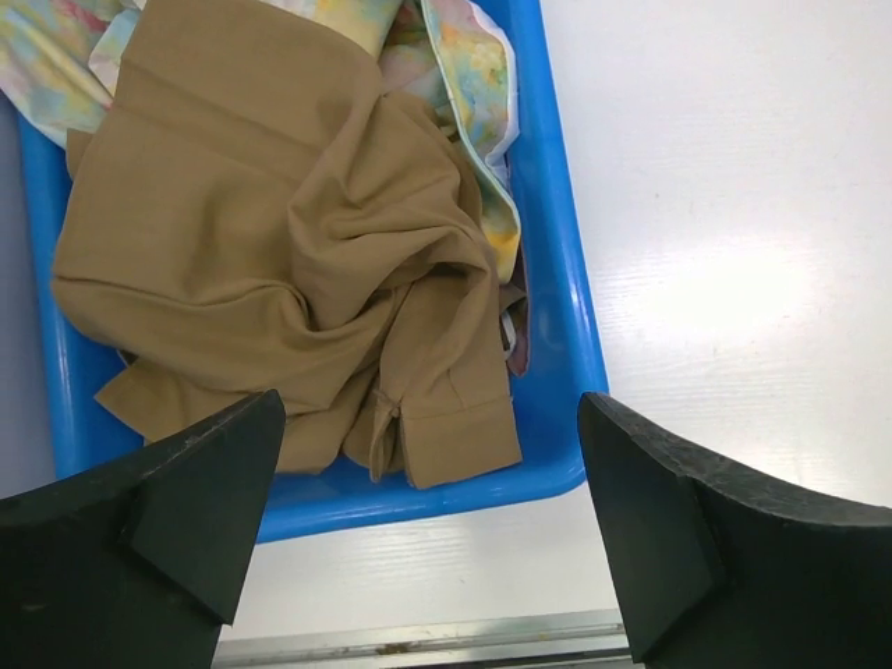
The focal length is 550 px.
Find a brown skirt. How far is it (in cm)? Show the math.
Location: (279, 251)
Endpoints: (66, 214), (495, 261)
Apparent span = sqrt((495 - 66)^2 + (261 - 214)^2) = 432 px
True span: about 22.7 cm
Depth = focal length * true span / apparent span = 550 * 22.7 / 432 = 28.9 cm
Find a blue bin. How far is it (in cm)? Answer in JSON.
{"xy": [565, 336], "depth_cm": 30.8}
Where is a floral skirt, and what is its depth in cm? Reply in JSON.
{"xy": [467, 84], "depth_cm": 30.0}
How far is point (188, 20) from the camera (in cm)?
29.4
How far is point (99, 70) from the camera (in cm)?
31.4
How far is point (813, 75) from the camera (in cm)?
43.4
